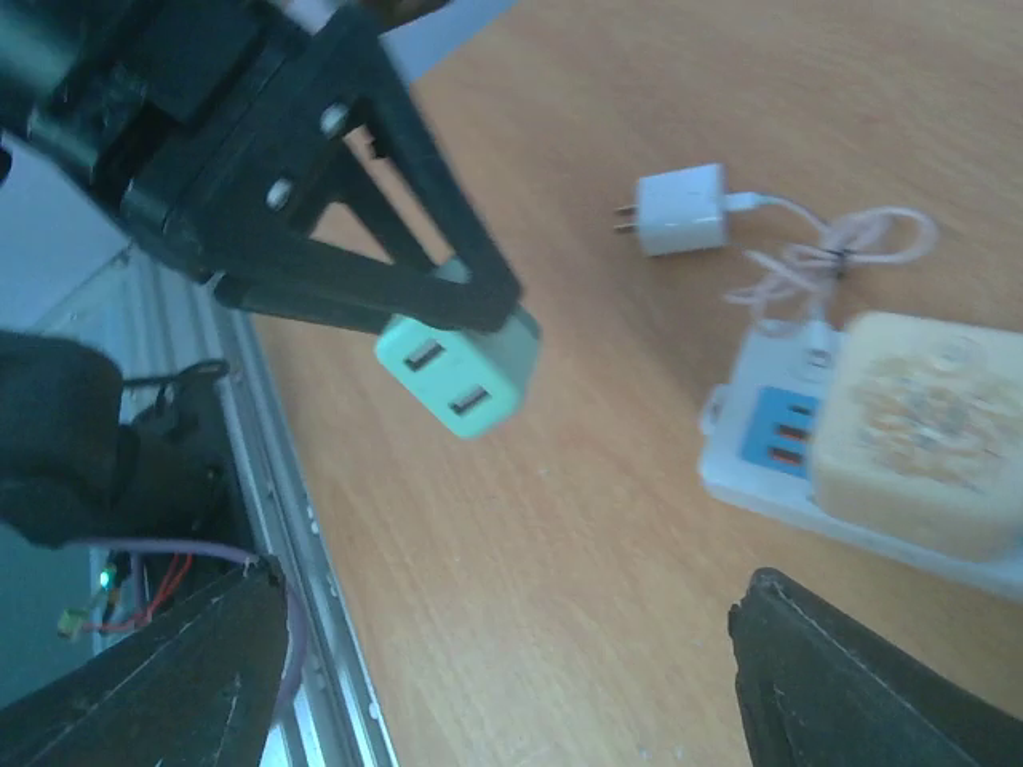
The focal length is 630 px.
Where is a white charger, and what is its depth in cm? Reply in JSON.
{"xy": [684, 211], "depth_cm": 31.8}
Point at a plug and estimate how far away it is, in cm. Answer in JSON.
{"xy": [464, 371], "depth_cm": 16.9}
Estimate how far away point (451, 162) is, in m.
0.456
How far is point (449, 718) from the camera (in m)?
0.279
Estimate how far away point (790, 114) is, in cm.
35.2
